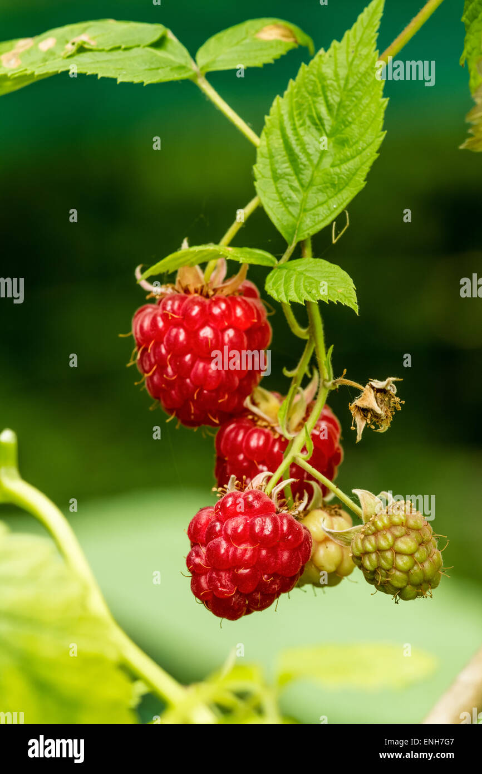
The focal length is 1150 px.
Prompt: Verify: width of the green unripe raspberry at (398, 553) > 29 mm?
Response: No

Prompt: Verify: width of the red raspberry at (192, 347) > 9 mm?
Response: Yes

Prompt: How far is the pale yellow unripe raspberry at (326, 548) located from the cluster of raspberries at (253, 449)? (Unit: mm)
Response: They're about 18 mm apart.

